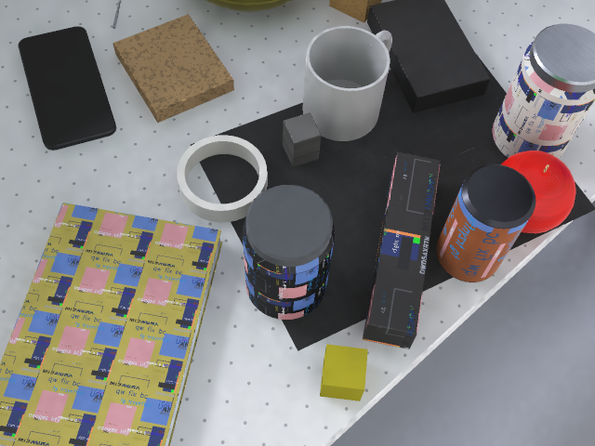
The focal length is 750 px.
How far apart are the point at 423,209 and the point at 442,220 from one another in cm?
5.2

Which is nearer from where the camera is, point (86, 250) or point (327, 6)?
point (86, 250)

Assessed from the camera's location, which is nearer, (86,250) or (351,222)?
(86,250)

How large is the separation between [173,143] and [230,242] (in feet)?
0.44

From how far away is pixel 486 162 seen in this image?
0.81m

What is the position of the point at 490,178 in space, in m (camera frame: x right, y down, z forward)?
(0.171, -0.039, 0.657)

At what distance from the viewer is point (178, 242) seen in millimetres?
725

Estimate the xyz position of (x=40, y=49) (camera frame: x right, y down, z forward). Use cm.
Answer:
(-28.9, -19.5, 85.4)

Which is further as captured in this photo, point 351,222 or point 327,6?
point 327,6

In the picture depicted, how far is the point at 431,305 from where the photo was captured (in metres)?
0.73

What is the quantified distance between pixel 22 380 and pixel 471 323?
49.23 inches

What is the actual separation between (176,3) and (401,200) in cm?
38.6

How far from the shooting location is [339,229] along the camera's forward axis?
766mm

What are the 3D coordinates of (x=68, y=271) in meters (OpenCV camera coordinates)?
(-0.213, 0.046, 0.707)

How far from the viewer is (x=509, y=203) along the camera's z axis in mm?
646

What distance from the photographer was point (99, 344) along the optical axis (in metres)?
0.67

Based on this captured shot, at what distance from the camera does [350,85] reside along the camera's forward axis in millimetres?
851

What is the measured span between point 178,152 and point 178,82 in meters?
0.08

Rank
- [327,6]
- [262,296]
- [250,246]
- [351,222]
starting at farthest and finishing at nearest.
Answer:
[327,6] → [351,222] → [262,296] → [250,246]

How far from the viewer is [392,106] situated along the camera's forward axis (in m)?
0.84

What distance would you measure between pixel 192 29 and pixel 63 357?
401 millimetres

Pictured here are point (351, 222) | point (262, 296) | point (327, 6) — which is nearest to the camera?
point (262, 296)

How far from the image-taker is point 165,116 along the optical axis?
2.686 feet
